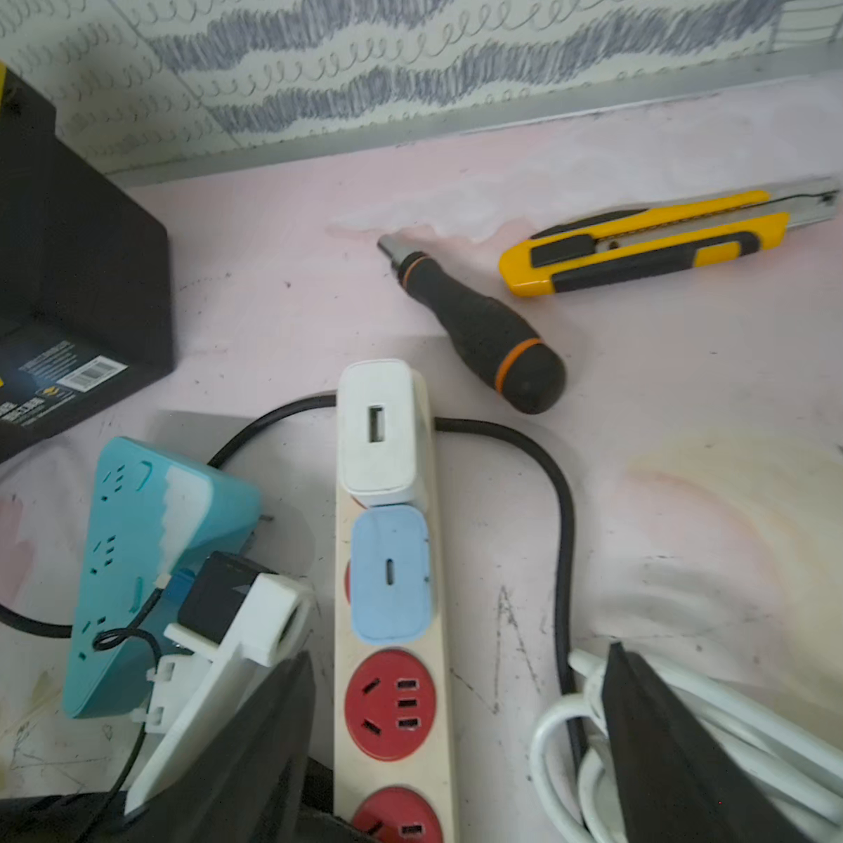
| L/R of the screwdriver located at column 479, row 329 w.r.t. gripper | right |
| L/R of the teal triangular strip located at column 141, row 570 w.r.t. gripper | left |
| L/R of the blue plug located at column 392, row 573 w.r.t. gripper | left |
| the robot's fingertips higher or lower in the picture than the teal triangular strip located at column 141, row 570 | lower |
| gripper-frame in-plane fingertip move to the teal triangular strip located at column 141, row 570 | left: 17 cm and down: 9 cm |
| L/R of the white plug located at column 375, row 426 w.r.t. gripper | left |
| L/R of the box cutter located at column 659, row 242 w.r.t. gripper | right |
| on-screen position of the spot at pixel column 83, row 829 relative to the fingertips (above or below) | below |
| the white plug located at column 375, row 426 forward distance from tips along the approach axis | 8 cm |
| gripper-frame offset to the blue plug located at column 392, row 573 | left: 2 cm, down: 4 cm and forward: 7 cm |
